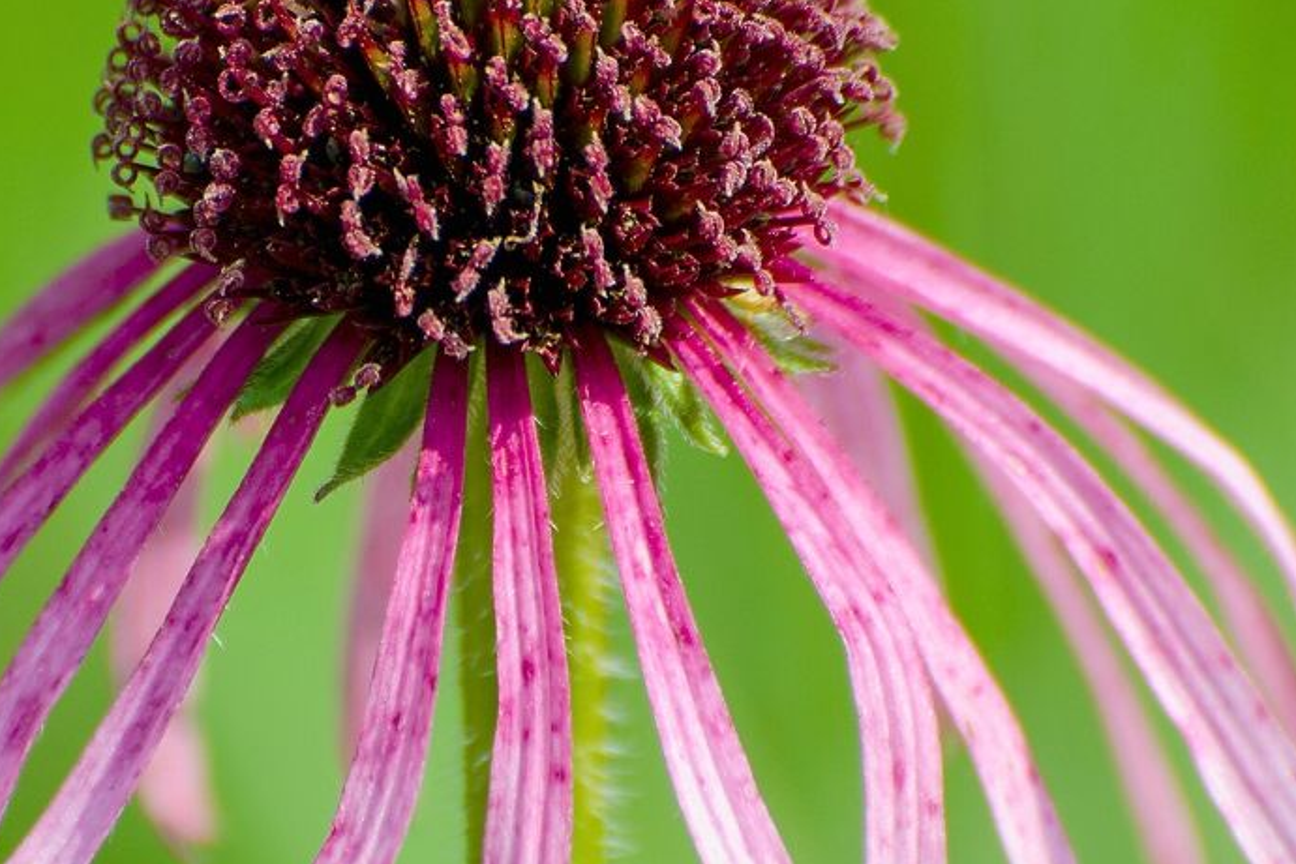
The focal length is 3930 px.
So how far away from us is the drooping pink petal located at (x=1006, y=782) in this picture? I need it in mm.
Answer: 129 millimetres from the camera.
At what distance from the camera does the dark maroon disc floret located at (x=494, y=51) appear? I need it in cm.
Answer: About 14.0 centimetres from the camera.
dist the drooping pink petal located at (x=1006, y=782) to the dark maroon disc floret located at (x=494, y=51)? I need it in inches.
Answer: It's about 1.3 inches.
